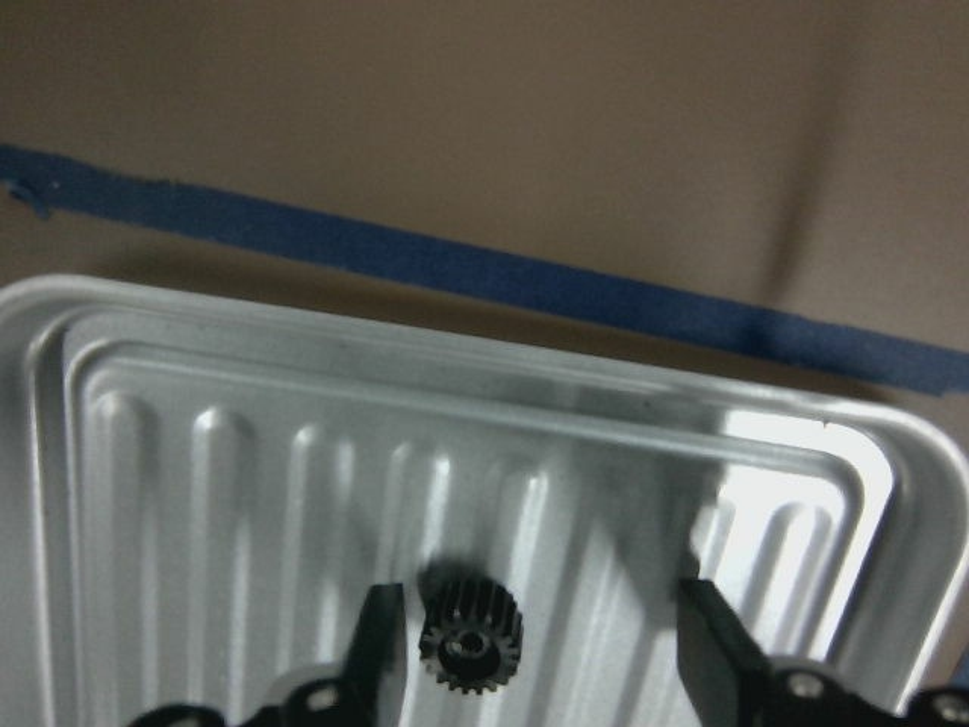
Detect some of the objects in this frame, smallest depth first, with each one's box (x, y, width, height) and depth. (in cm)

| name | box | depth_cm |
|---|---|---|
| blue tape strip | [0, 145, 969, 249] | 13.2 |
| small black gear | [419, 579, 103, 115] | 15.1 |
| silver metal tray | [0, 277, 969, 450] | 15.1 |

